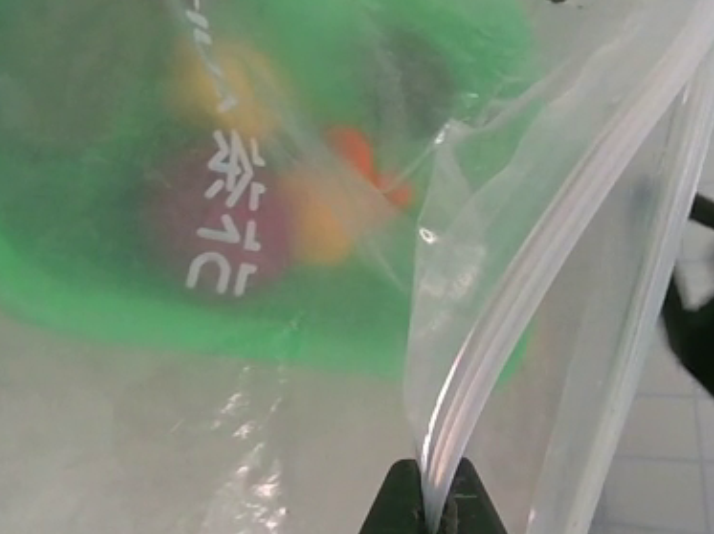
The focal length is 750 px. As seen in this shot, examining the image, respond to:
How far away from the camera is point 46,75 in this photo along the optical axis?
0.343 metres

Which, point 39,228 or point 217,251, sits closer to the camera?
point 39,228

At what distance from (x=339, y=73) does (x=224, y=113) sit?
3.27 inches

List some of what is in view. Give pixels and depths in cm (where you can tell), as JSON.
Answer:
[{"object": "zipper", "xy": [531, 268]}, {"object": "zip-top bag", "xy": [98, 523], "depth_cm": 35.3}, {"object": "food", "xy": [203, 213], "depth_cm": 39.2}]

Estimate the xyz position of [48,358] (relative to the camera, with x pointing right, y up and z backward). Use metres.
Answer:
(-0.133, -0.040, -0.339)

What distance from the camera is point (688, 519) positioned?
0.720 m

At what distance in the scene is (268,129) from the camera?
1.358ft

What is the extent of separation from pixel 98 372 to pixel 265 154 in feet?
0.462

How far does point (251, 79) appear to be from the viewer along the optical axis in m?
0.406

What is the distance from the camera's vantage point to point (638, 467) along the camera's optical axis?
0.752 meters

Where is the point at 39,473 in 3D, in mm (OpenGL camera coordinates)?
(-134, -88, -333)

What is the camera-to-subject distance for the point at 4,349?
0.325 m

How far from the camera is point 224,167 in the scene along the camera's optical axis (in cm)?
39.7

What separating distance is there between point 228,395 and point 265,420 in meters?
0.030

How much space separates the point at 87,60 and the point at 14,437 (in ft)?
0.558

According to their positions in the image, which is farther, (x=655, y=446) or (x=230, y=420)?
(x=655, y=446)

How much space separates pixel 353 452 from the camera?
0.478 metres
